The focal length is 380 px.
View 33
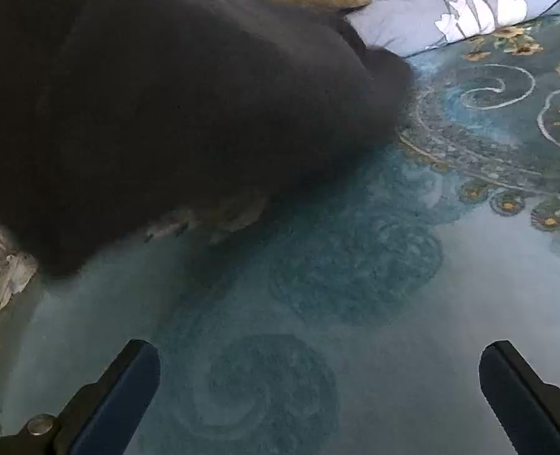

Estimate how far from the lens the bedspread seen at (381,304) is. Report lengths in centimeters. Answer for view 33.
20.3 cm.
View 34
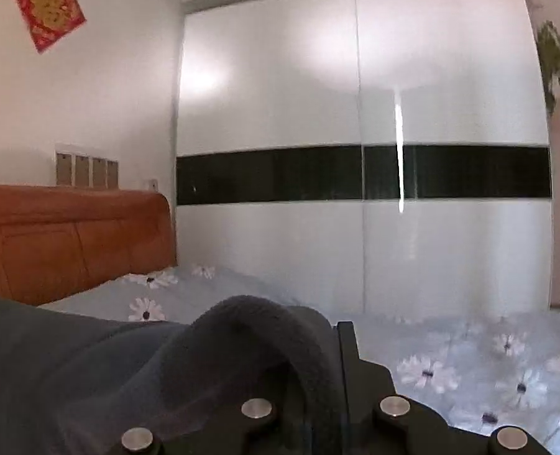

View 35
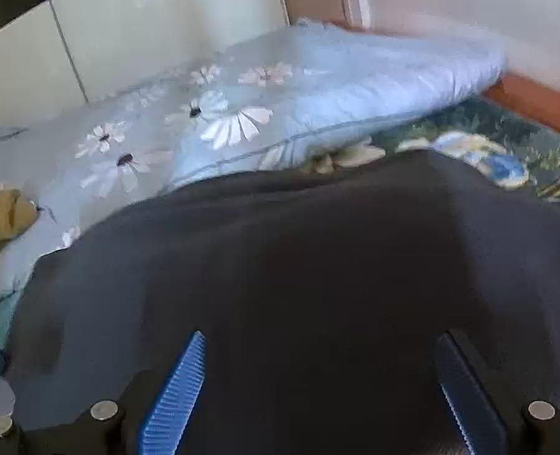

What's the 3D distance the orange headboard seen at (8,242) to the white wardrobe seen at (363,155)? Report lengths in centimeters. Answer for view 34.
159.1 cm.
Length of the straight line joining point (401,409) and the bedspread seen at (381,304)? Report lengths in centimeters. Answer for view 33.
6.3 cm.
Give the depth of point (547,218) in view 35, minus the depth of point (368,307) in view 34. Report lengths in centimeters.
-172.8 cm.
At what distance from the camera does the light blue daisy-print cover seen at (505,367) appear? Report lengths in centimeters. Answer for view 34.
94.2 cm.
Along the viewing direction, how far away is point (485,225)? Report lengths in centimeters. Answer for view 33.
20.1 cm.
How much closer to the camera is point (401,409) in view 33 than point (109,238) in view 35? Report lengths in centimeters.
5.7 cm.
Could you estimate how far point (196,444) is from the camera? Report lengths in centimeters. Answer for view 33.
19.4 cm.
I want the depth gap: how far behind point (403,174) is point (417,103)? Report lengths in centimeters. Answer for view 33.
5.3 cm.
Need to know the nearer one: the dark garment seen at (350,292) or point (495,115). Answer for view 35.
The dark garment seen at (350,292).
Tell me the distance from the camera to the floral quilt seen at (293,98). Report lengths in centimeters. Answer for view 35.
59.9 cm.
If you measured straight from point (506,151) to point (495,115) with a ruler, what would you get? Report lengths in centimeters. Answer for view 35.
11.9 cm.
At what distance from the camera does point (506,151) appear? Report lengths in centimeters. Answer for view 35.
46.3 cm.
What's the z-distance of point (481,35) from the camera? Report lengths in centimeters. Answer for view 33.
35.8 cm.
